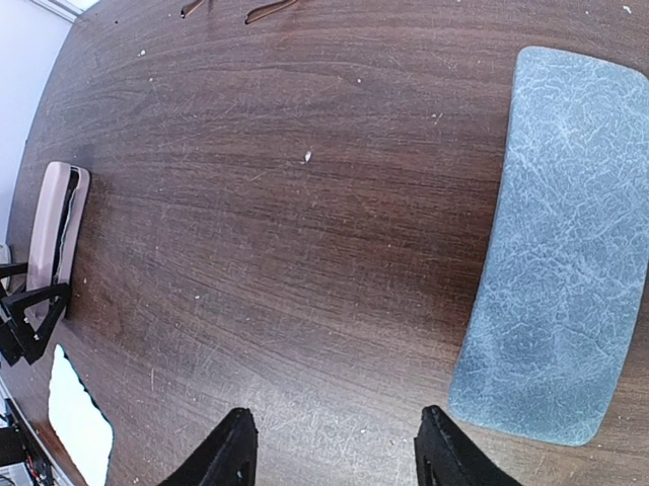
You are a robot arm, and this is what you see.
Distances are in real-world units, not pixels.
(1) I'm wondering how far the spot at [381, 271] is from the spot at [511, 411]. No need to be exact.
Solution: 9 cm
(2) Judging from the image, how far is the spot at [469, 71] from the spot at [97, 87]? No need to be exact.
Solution: 39 cm
(3) Find the distance between the spot at [97, 87] and the camera. No need to be exact.
Solution: 32 cm
